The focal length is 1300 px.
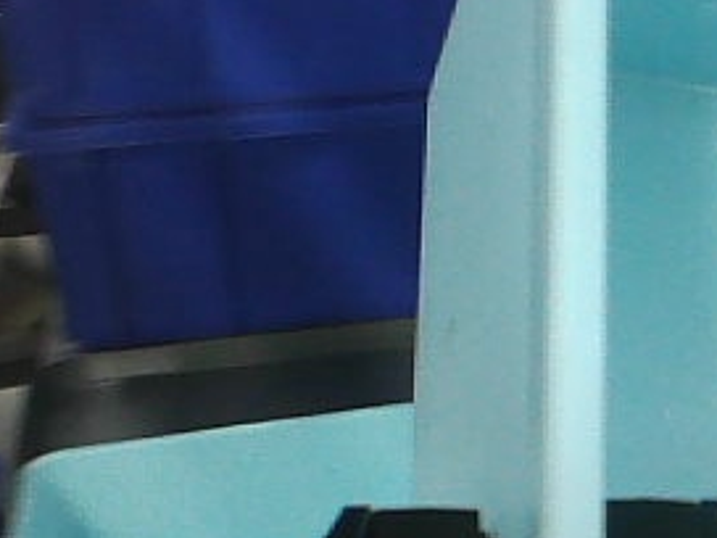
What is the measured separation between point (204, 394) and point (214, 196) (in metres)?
0.122

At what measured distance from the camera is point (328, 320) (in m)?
0.822

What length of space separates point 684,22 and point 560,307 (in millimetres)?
129

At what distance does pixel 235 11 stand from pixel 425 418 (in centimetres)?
52.7

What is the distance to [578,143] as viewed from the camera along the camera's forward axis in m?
0.114

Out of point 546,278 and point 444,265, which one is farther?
point 444,265

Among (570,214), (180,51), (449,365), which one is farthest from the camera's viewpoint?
(180,51)

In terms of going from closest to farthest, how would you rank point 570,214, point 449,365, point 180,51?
point 570,214
point 449,365
point 180,51

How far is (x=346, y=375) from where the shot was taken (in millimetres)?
801

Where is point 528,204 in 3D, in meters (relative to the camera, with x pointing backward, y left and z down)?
(-0.125, -0.016, -0.006)

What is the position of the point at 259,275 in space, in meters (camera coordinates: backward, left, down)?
(-0.799, 0.059, 0.004)

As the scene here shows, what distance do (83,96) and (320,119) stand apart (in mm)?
128

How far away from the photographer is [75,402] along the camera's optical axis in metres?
0.791

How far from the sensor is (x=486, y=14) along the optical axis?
0.616 feet

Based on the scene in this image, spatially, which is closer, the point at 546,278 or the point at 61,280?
the point at 546,278

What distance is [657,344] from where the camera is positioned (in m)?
0.210

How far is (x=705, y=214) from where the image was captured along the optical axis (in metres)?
0.222

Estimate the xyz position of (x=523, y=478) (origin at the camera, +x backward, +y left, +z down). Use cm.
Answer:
(-10.9, -1.4, 1.8)

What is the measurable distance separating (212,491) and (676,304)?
34.6cm

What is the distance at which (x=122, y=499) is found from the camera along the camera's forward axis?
529 millimetres

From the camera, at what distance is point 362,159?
0.762 metres

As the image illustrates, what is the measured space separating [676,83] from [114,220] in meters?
0.562
